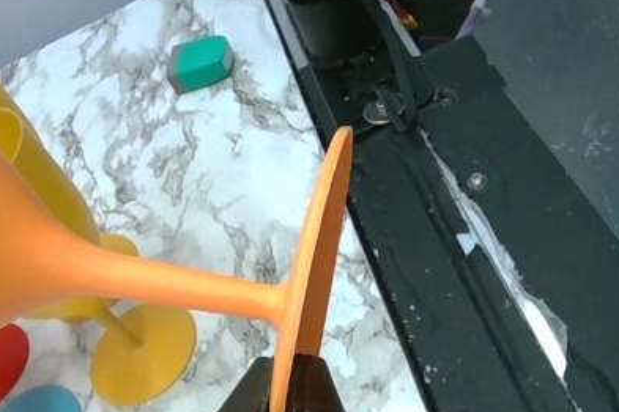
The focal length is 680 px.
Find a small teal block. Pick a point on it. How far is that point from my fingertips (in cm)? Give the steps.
Where the fingertips would meet: at (285, 374), depth ≈ 14.9 cm
Small teal block: at (202, 58), depth ≈ 56.6 cm
Ahead = object depth − fingertip depth = 56.6 − 14.9 = 41.7 cm
Right of the fingertips ≈ -8.9 cm
Down from the fingertips ≈ -21.0 cm
Straight-line distance = √(ahead² + right² + down²) = √(41.7² + (-8.9)² + (-21.0)²) = 47.5 cm
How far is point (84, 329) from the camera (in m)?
0.459
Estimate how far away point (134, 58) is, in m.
0.643
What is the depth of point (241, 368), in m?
0.397
